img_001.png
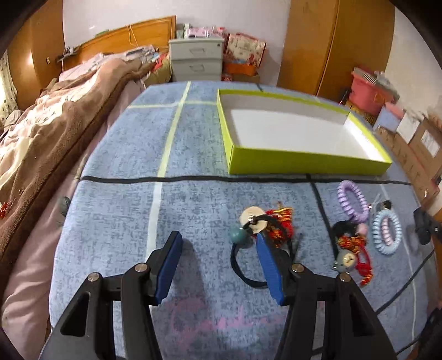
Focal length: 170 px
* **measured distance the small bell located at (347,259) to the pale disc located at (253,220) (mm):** 91
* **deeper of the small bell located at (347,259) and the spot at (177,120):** spot at (177,120)
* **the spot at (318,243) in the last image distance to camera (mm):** 125
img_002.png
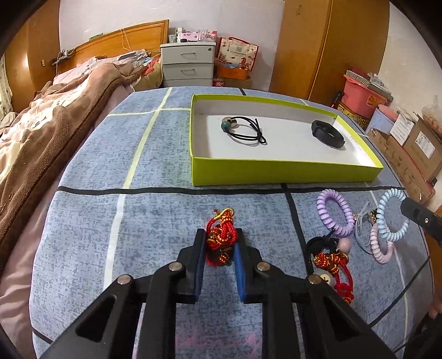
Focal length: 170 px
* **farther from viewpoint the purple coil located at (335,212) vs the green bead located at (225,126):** green bead
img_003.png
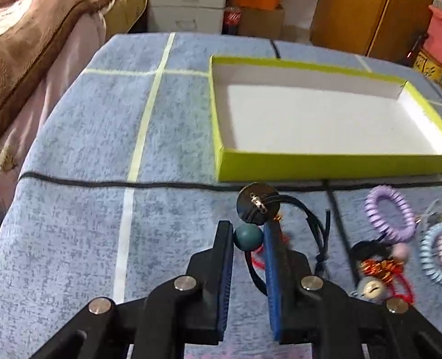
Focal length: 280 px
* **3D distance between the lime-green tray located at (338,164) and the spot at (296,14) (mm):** 1777
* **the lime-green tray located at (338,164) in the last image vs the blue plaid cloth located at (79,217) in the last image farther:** lime-green tray
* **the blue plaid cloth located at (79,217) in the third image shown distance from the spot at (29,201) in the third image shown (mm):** 46
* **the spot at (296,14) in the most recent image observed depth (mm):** 1566
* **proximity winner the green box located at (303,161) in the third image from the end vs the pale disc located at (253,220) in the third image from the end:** pale disc
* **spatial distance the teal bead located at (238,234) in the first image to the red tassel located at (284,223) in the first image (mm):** 34
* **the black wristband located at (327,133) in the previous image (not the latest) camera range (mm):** 211
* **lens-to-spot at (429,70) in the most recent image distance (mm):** 840
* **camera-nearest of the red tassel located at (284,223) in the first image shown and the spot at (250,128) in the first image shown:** red tassel located at (284,223) in the first image shown
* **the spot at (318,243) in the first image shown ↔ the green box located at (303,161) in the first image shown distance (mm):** 78
